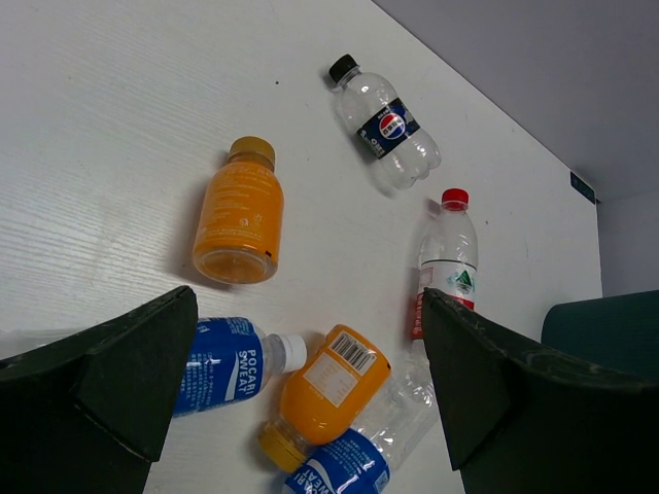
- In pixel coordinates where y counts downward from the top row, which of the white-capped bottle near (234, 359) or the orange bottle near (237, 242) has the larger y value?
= the white-capped bottle
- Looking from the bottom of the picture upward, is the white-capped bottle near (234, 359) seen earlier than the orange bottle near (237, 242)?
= yes
